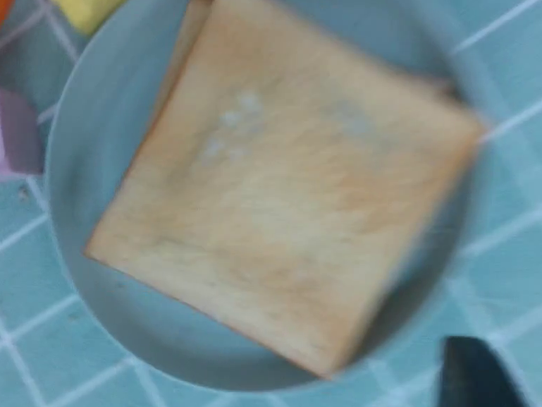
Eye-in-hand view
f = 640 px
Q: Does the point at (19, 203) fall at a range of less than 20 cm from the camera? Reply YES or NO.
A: NO
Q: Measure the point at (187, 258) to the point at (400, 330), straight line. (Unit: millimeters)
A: Estimated: 93 mm.
